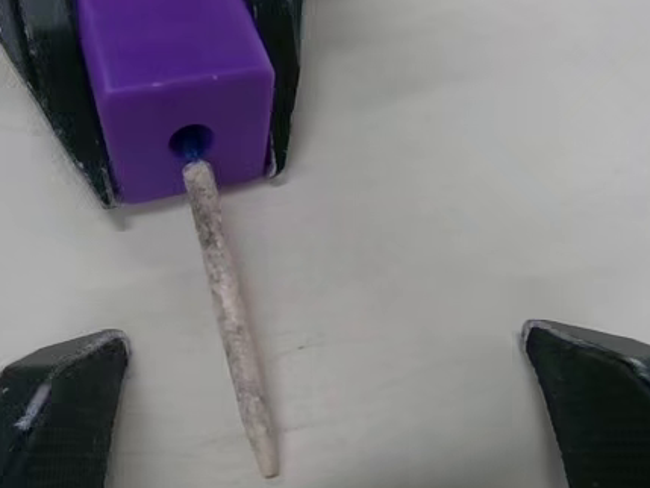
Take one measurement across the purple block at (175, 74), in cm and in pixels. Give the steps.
Physical span ≈ 3.0 cm
Endpoints: (92, 92), (268, 56)
Span in pixels = √((268 - 92)² + (92 - 56)²) = 180 px
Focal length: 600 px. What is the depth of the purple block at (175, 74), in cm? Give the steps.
Distance = focal length · physical span / span in pixels = 600 · 3.0 / 180 = 10.0 cm
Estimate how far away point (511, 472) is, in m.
0.098
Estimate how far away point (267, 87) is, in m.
0.102
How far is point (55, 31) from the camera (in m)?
0.100
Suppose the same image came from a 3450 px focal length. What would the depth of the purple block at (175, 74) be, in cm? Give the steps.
Distance = focal length · physical span / span in pixels = 3450 · 3.0 / 180 = 57.5 cm
